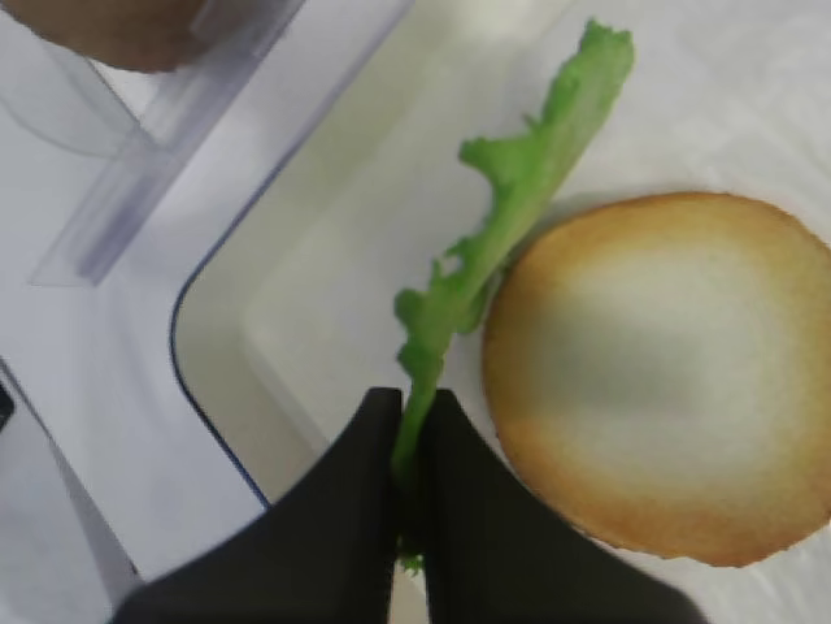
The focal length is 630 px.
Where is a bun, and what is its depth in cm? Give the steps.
Pixel: (662, 377)
Opposite edges: (657, 195), (657, 555)
Span in the image = 555 - 195 = 360 px
Physical span ≈ 9.3 cm
Distance from the camera = focal length * physical span / span in the image = 630 * 9.3 / 360 = 16.3 cm
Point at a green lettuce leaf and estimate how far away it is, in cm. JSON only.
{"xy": [520, 209], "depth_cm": 14.0}
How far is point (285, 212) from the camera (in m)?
0.216
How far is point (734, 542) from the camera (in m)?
0.158
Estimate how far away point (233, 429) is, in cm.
22.1
